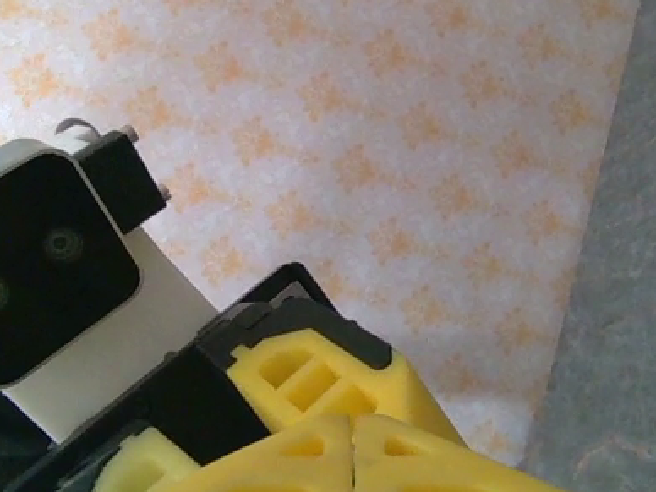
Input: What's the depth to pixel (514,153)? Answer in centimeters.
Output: 80.8
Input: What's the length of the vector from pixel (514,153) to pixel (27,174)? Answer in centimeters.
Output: 73.3
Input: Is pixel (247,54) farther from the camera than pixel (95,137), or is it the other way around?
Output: pixel (247,54)
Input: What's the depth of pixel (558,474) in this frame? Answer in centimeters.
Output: 72.5
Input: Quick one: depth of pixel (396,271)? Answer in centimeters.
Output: 79.9
